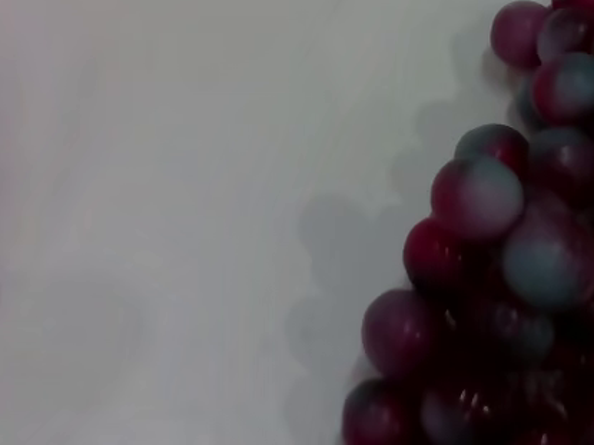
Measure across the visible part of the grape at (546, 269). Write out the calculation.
Real span ≈ 1.8 cm
Edges: (525, 303), (579, 220)
Span in pixels = √((579 - 525)² + (303 - 220)²) = 99 px
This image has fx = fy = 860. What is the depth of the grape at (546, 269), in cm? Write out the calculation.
Distance from the camera = focal length × real span / span in pixels = 860 × 1.8 / 99 = 15.6 cm
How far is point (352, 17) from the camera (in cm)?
23.0
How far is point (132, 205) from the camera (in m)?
0.21
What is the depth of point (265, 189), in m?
0.21
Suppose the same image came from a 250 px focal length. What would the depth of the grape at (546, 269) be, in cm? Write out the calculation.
Distance from the camera = focal length × real span / span in pixels = 250 × 1.8 / 99 = 4.5 cm
